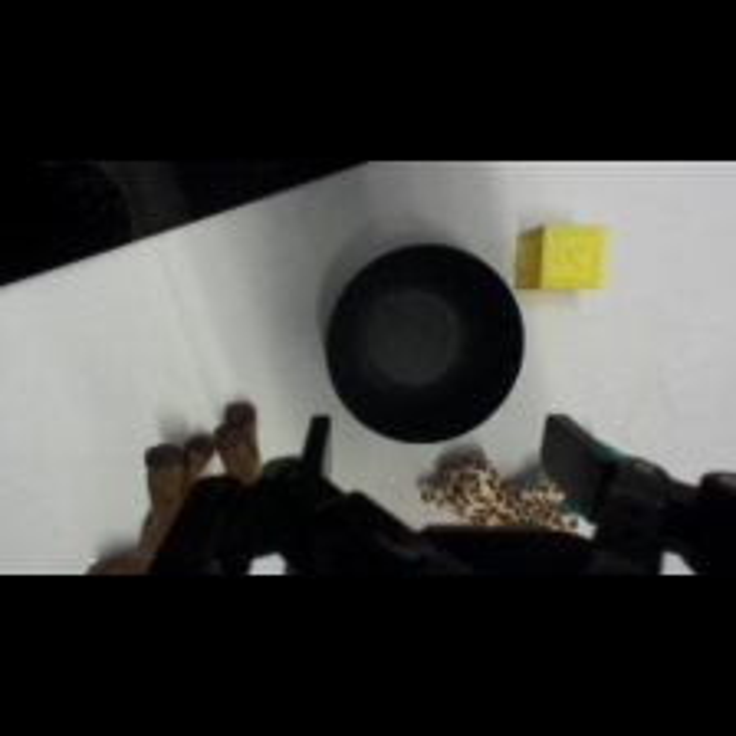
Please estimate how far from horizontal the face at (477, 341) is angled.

53°

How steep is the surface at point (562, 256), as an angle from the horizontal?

5°

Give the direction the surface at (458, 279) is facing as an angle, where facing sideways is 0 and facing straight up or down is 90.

27°

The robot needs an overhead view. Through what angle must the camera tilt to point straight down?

9°

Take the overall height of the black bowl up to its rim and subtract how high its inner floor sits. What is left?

0.056 m

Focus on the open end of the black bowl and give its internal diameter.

0.166 m

